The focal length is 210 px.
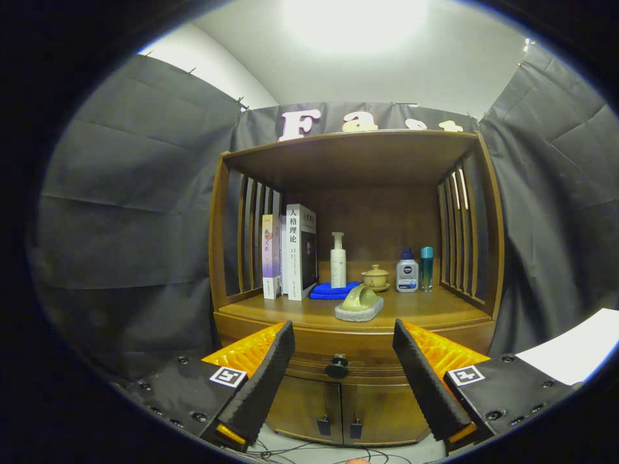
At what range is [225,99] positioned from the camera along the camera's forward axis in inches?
51.42

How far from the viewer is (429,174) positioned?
1.833 ft

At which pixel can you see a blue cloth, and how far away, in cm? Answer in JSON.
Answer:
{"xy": [331, 293], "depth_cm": 54.5}

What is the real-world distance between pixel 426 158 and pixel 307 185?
42.8cm

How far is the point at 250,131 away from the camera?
4.894 feet

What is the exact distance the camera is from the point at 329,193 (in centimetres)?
80.6

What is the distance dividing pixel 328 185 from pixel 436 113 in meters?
1.51

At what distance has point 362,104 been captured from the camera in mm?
1537

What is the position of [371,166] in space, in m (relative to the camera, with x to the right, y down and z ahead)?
(0.167, -0.213, 0.549)

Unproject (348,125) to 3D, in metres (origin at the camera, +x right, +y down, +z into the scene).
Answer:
(0.275, -1.002, 1.500)

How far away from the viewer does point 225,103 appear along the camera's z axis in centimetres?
130.8

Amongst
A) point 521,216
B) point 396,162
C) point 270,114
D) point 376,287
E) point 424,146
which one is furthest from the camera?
point 270,114

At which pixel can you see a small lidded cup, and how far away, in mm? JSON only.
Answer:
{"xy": [375, 277], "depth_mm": 584}

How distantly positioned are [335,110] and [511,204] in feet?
5.29

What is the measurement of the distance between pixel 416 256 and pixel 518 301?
652 millimetres

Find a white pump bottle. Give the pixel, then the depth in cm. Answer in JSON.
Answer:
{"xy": [338, 261], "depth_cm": 62.4}

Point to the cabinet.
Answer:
(342, 406)

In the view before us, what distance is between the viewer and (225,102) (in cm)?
129.6

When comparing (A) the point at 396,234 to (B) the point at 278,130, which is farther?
(B) the point at 278,130

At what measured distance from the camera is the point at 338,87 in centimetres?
219.4

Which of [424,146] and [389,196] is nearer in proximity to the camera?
[424,146]
